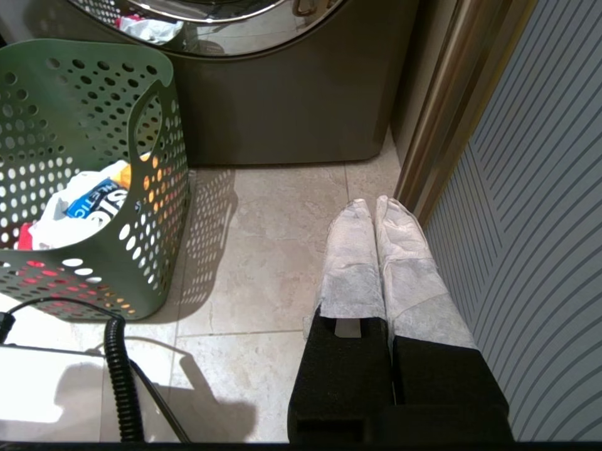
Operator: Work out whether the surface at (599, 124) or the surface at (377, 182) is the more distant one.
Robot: surface at (377, 182)
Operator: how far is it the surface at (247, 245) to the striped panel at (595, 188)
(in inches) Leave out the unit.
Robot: 26.4
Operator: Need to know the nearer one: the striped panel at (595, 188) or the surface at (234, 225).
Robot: striped panel at (595, 188)
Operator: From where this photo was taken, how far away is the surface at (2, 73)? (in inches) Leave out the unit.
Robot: 26.1
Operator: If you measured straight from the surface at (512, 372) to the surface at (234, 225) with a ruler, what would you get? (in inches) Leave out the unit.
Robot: 24.9
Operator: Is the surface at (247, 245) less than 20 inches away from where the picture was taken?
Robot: no
